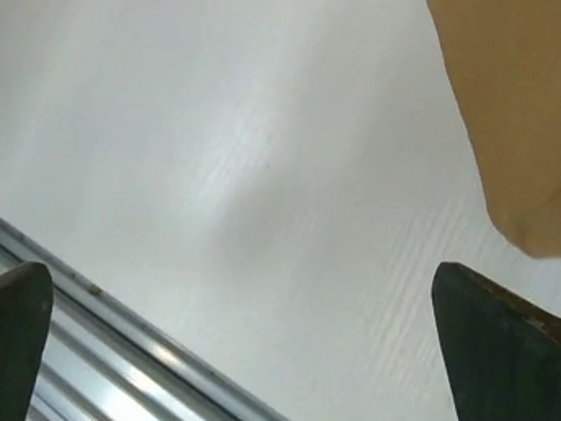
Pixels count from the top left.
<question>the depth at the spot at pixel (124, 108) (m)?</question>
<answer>Roughly 0.444 m.</answer>
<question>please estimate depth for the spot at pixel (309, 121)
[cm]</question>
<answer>Looks like 38.4 cm.</answer>
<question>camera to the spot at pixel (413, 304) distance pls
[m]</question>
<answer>Somewhere near 0.350 m.</answer>
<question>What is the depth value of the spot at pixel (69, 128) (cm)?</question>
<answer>46.4 cm or so.</answer>
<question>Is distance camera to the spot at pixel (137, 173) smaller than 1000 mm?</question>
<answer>yes</answer>
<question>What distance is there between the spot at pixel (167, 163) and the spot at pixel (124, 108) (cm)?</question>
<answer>approx 5.6 cm</answer>
